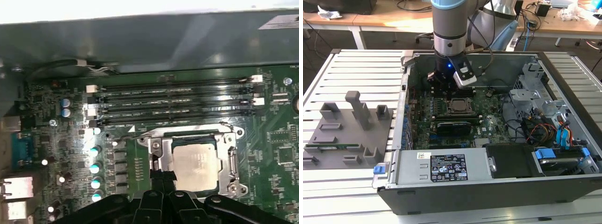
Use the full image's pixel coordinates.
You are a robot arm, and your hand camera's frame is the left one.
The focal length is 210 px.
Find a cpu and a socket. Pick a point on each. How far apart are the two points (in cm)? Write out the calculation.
Cpu: at (195, 167), depth ≈ 19.4 cm
Socket: at (229, 155), depth ≈ 19.7 cm
Gap in the image plane ≈ 3.5 cm
Depth gap = 19.7 - 19.4 = 0.3 cm
Total distance = sqrt(gap in the image plane^2 + depth gap^2) = sqrt(3.5^2 + 0.3^2) = 3.5 cm
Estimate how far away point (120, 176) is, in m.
0.193
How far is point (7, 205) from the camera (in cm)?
16.7
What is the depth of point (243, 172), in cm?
20.4
